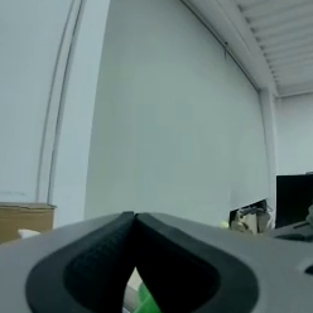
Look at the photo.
> What's the distance to the point at column 150, row 6 from the camera position in meters? Just the number.
1.1
> Is it the point at column 302, row 119 or the point at column 280, row 21 that's closer to the camera?
point at column 280, row 21
> Checking: how far is the point at column 269, row 66 from my camera right now in meters? Just the number.
3.2
> What is the direct line distance between the point at column 299, row 128 and the point at column 260, row 46 in meters? Just the number.
2.2
> Could you work out the distance between the point at column 269, row 66 and the point at column 302, row 119 in meters? Just the number.
1.5
> From this vantage point, how far off is the point at column 299, row 128 in meters? Just the number.
3.8
> distance from camera to the point at column 260, row 46 in meters? Just the number.
2.6
